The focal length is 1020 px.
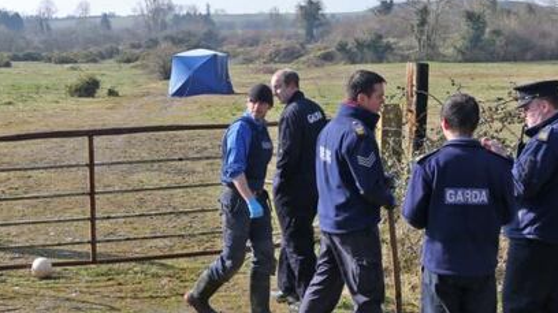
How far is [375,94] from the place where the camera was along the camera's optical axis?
5758 mm

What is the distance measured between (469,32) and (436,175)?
178 ft

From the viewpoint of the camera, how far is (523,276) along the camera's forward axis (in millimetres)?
5671

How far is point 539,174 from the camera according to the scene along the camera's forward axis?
5.54 metres

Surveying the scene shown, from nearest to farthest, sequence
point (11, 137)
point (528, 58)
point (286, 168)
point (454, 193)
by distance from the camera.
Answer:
point (454, 193) < point (286, 168) < point (11, 137) < point (528, 58)

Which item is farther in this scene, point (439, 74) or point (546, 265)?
point (439, 74)

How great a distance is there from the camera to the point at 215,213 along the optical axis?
11725 mm

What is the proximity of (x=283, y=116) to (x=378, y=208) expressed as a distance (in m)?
1.38

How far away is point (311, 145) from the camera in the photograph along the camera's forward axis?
6867mm

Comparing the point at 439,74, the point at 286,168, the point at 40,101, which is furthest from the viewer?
the point at 439,74

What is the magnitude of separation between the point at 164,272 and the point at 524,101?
410 cm

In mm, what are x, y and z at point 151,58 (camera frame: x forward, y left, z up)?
(55641, 7028, 5421)

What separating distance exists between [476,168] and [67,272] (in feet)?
15.6

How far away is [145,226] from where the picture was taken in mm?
10813

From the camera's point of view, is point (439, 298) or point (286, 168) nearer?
point (439, 298)

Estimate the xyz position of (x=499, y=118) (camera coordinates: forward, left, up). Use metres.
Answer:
(8.73, -1.84, 0.32)

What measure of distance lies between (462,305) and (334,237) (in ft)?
2.97

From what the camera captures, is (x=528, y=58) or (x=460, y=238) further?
(x=528, y=58)

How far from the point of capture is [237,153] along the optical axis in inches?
267

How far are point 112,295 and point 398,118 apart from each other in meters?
3.31

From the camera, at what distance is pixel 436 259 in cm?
518

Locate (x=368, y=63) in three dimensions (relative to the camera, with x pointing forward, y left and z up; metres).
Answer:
(58.41, -5.04, 5.26)

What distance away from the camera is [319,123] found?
6.90 metres
